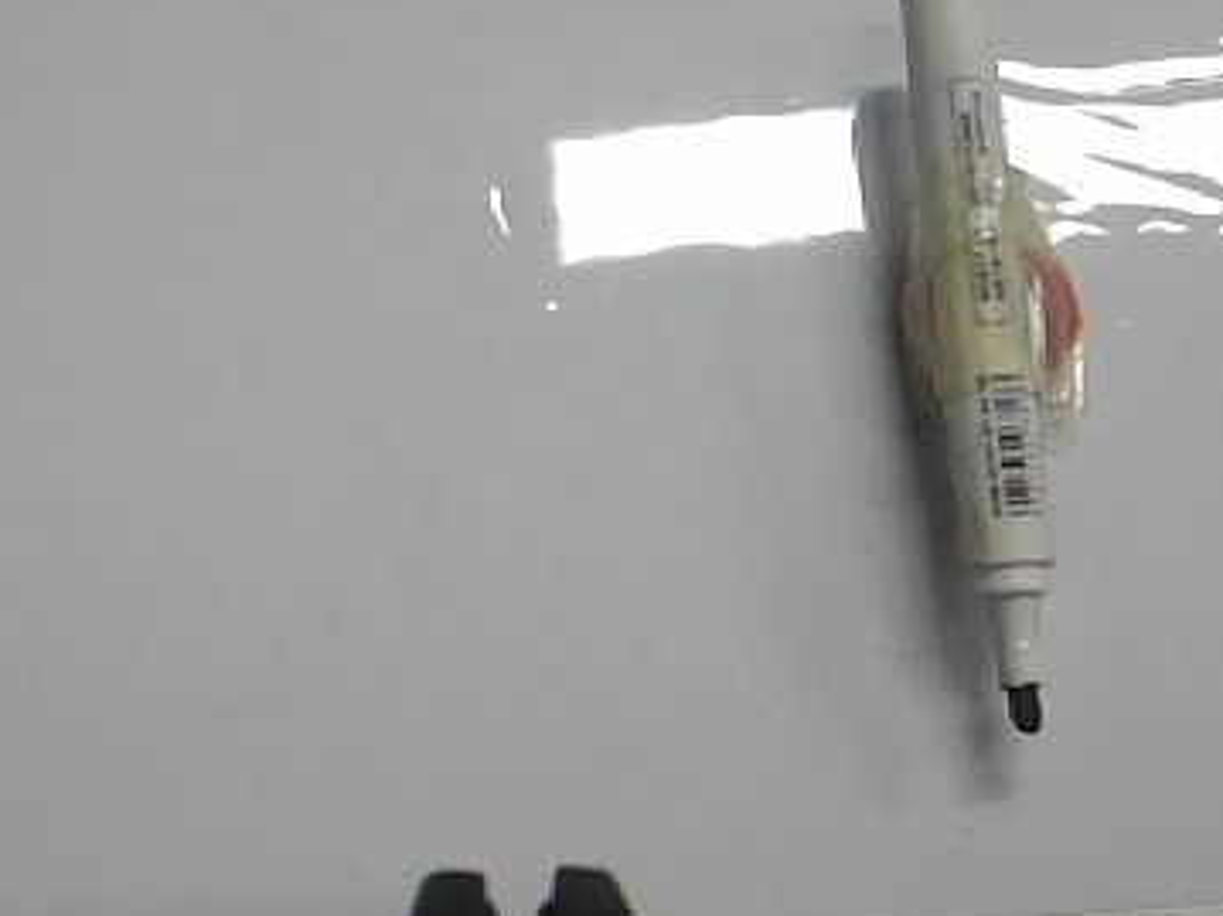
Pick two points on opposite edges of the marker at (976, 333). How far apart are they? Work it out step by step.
True span ≈ 2.1 cm
Edges: (918, 335), (1048, 332)
Apparent span = √((1048 − 918)² + (335 − 332)²) = 130 px
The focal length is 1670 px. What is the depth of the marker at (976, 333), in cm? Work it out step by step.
Depth = focal length × true span / apparent span = 1670 × 2.1 / 130 = 27.0 cm
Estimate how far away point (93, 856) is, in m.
0.279
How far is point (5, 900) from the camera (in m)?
0.277
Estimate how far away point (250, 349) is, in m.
0.306
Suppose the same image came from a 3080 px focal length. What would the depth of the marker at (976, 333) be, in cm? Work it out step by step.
Depth = focal length × true span / apparent span = 3080 × 2.1 / 130 = 49.8 cm
